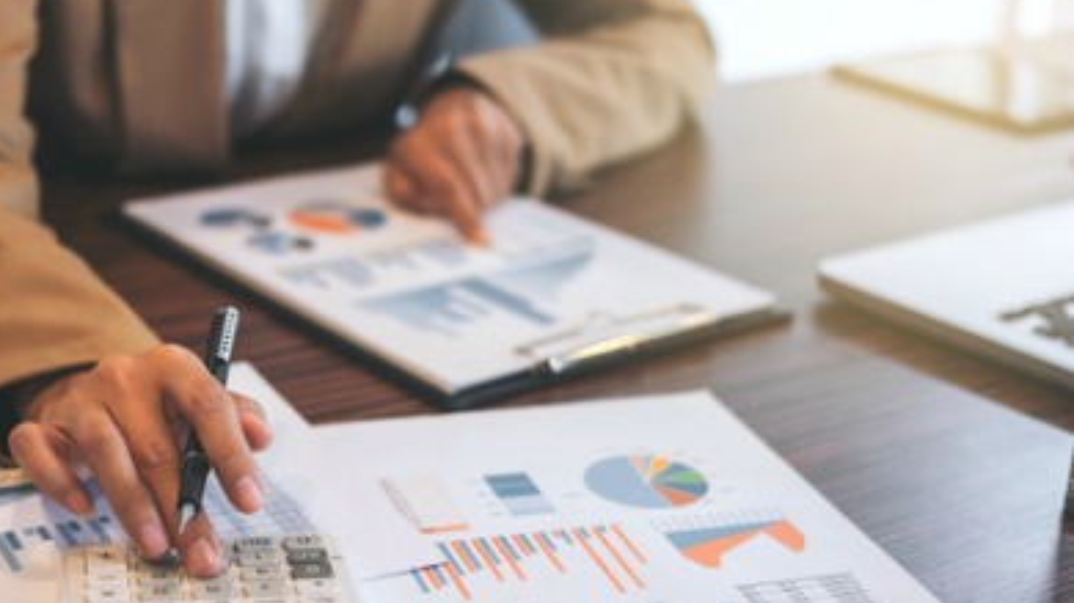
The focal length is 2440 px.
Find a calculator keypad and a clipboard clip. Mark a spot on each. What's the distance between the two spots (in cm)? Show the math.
Calculator keypad: pixel (207, 601), depth ≈ 96.5 cm
Clipboard clip: pixel (615, 337), depth ≈ 124.9 cm
Gap in the image plane ≈ 21.1 cm
Depth gap = 124.9 − 96.5 = 28.4 cm
Straight-line distance = √(gap in the image plane² + depth gap²) = √(21.1² + 28.4²) = 35.4 cm
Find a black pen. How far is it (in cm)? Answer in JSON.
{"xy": [194, 444], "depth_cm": 104.4}
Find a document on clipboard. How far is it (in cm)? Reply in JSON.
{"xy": [450, 279], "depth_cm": 133.6}
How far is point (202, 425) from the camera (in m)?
1.043
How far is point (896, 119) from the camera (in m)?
1.741
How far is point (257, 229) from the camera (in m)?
1.401
